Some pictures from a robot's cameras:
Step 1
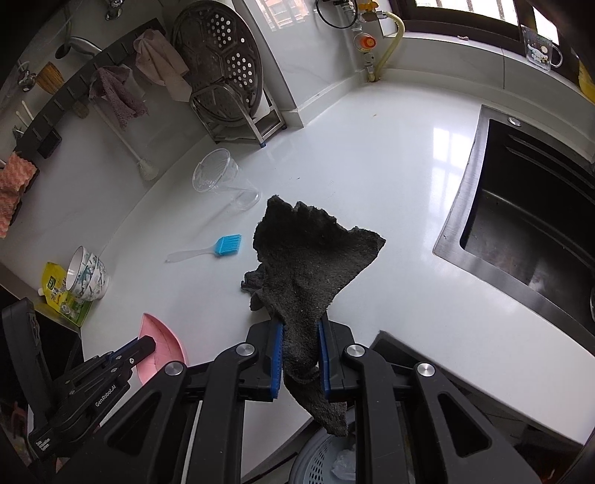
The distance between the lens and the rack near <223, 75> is 32.0 centimetres.
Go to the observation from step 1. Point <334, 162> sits 32.9 centimetres from the camera.
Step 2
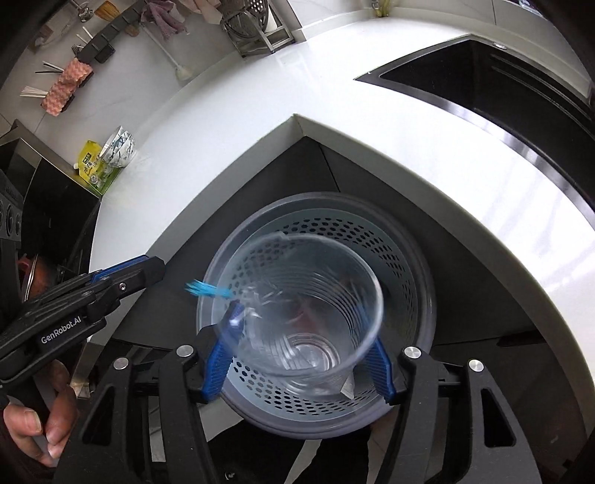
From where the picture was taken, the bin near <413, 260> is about 18.8 centimetres away.
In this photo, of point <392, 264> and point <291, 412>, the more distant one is point <392, 264>.
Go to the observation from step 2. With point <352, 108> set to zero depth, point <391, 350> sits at -11.6 centimetres.
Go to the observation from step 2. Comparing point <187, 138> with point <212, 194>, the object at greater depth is point <187, 138>.
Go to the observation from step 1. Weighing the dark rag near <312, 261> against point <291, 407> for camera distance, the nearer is the dark rag near <312, 261>.
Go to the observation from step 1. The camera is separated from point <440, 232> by 21.3 centimetres.
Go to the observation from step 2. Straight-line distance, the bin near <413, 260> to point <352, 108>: 16.3 centimetres.
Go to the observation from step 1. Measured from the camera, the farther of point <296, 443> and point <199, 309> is point <199, 309>.
